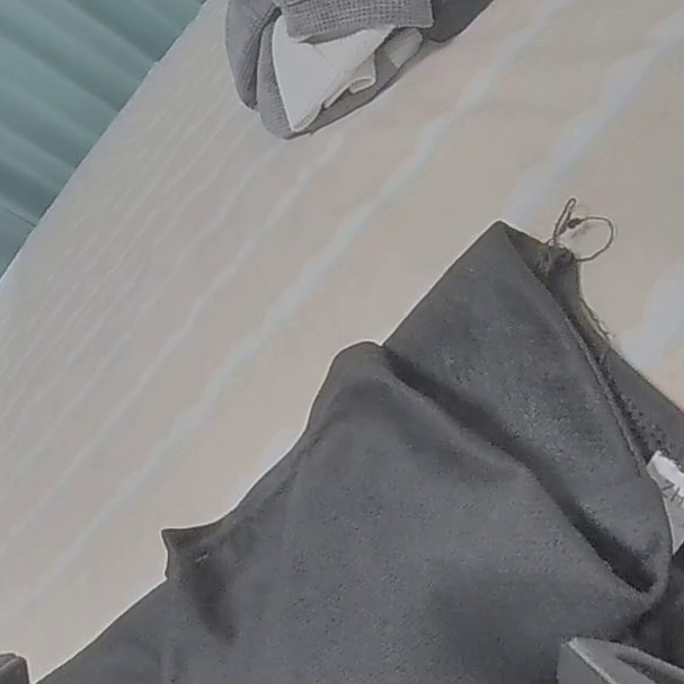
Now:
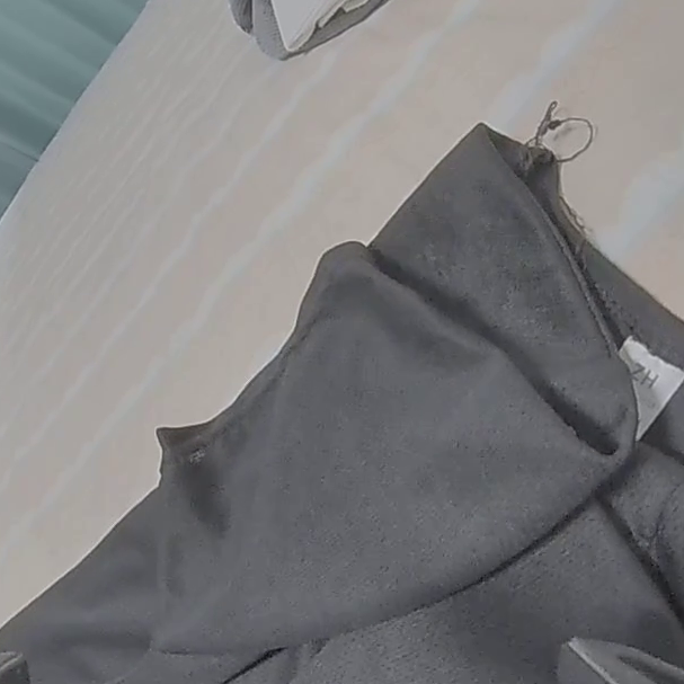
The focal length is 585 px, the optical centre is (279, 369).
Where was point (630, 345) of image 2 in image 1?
[658, 460]
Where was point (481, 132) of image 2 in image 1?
[499, 230]
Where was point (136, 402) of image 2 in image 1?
[138, 486]
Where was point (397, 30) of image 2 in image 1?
[405, 114]
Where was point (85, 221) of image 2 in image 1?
[84, 291]
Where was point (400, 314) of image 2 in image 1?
[419, 424]
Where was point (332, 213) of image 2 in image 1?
[343, 303]
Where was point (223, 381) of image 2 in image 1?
[230, 476]
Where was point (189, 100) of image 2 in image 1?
[191, 174]
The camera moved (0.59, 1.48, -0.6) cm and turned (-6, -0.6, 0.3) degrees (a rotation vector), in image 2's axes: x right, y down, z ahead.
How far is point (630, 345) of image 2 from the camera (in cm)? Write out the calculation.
Match in image 1: (658, 460)
Lens distortion: too large to triangulate
Estimated depth ≈ 13.6 cm
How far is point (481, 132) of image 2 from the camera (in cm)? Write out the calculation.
Match in image 1: (499, 230)
Lens distortion: too large to triangulate
Estimated depth ≈ 18.1 cm
